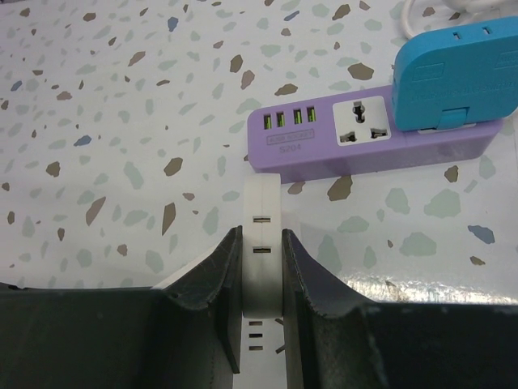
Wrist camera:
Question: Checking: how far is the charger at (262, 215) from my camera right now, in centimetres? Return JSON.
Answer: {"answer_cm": 13.6}

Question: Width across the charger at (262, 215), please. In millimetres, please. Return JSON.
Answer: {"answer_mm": 14}

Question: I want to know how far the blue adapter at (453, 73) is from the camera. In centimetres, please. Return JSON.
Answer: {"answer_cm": 15.7}

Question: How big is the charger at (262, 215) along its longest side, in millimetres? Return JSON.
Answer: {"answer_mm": 62}

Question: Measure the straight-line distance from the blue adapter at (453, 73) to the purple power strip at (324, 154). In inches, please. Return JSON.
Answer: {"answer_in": 3.2}

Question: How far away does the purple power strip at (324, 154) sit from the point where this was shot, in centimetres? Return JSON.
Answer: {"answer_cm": 20.7}

